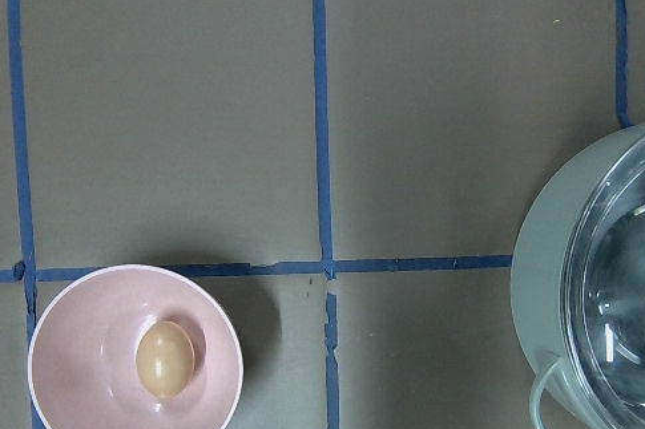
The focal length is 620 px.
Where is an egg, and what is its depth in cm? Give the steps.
Position in the image: (164, 359)
Edge pixels: (142, 383), (189, 336)
Size in the image = √((189 - 142)² + (383 - 336)²) = 66 px
Real size ≈ 4.9 cm
Distance = focal length × real size / size in the image = 620 × 4.9 / 66 = 46.0 cm
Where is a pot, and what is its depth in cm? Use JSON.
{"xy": [545, 260], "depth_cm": 40.9}
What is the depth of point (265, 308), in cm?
50.1
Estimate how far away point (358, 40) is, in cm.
49.1
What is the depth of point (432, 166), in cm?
49.8
